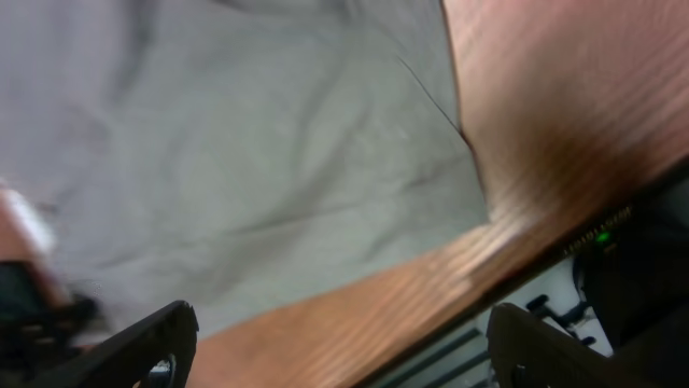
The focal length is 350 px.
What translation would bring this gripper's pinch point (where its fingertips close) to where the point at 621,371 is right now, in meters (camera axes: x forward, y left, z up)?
(-0.037, -0.047, 0.005)

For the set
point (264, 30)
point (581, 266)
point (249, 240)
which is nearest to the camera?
point (581, 266)

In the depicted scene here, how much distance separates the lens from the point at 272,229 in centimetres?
31.9

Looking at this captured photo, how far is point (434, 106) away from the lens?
0.240 metres

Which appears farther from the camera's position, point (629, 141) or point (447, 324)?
point (447, 324)

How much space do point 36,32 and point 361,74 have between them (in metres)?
0.333

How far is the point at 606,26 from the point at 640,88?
0.042 metres

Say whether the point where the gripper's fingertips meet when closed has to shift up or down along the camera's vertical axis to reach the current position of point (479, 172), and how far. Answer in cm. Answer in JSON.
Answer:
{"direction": "up", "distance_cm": 4.9}

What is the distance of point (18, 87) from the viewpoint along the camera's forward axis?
37.0 centimetres

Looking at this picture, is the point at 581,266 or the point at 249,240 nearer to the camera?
the point at 581,266

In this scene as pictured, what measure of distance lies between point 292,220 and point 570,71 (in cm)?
23.0

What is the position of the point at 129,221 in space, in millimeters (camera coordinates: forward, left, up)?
(380, 232, -32)

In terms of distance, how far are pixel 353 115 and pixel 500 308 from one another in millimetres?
194

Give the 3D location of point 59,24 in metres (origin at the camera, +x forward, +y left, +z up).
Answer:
(0.325, 0.265, 0.158)

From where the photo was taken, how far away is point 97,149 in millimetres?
361

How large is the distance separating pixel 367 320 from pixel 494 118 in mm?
203

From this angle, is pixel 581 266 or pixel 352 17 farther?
pixel 352 17

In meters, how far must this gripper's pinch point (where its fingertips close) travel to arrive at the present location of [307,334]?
0.277

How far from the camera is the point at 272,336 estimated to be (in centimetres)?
36.6

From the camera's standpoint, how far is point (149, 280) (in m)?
0.402

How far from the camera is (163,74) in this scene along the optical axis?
30.6cm

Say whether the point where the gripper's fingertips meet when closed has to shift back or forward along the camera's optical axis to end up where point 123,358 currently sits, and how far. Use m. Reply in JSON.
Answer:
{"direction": "back", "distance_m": 0.030}

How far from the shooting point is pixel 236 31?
271 mm

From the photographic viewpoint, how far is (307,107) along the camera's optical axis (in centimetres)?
27.2

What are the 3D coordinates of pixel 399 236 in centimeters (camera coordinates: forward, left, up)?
(28.1, -4.7, -3.5)

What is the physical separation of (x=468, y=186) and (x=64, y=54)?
0.393 metres

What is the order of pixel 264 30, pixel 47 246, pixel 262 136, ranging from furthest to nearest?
pixel 47 246, pixel 262 136, pixel 264 30
